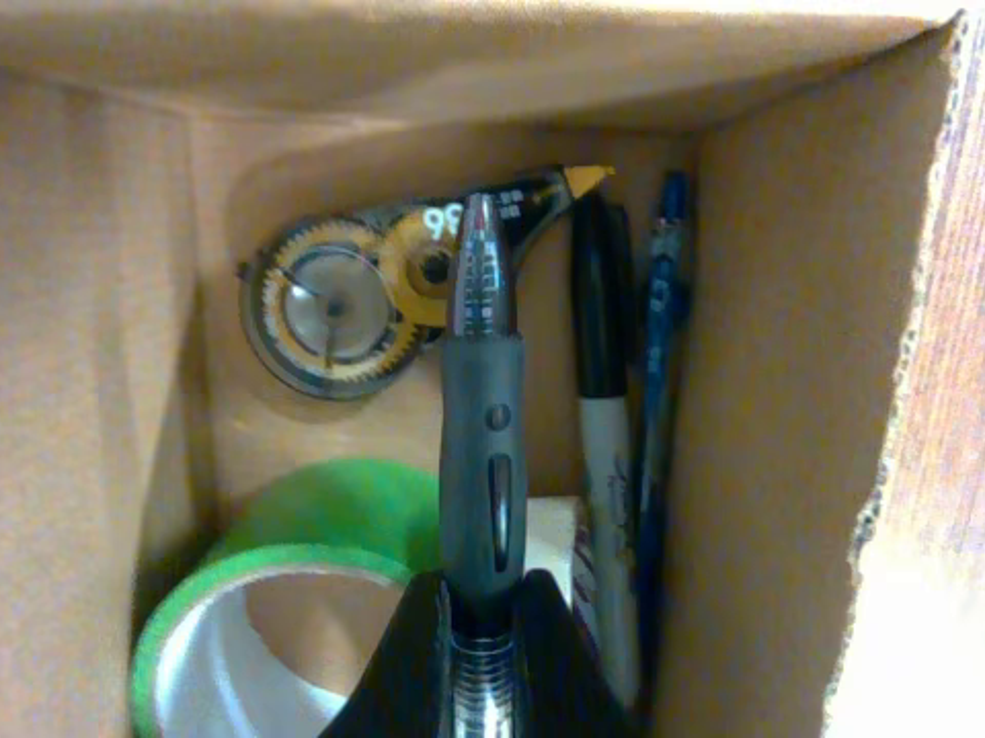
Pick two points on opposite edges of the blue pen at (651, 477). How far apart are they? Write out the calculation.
Actual size ~ 12.8 cm
Endpoints: (640, 646), (673, 173)
Apparent size = sqrt((673 - 640)**2 + (646 - 173)**2) = 474 px
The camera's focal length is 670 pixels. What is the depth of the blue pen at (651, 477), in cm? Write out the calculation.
Depth = focal length * actual size / apparent size = 670 * 12.8 / 474 = 18.1 cm
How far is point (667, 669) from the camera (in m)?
0.17
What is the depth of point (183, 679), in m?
0.17
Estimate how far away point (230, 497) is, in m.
0.20
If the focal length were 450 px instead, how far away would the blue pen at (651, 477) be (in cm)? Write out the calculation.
Depth = focal length * actual size / apparent size = 450 * 12.8 / 474 = 12.2 cm
